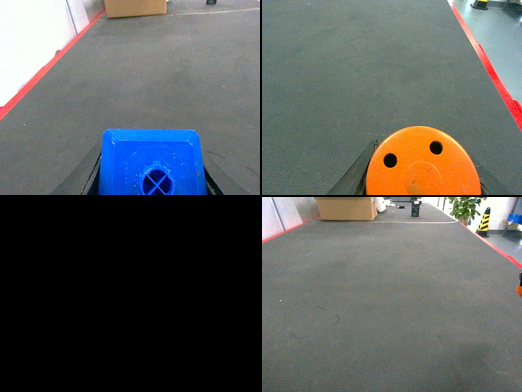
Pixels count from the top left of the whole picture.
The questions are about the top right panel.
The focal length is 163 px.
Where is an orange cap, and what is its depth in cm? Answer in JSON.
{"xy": [422, 162], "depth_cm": 6.7}
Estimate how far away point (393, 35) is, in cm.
54.9
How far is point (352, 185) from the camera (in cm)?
6.2
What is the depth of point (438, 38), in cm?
56.1
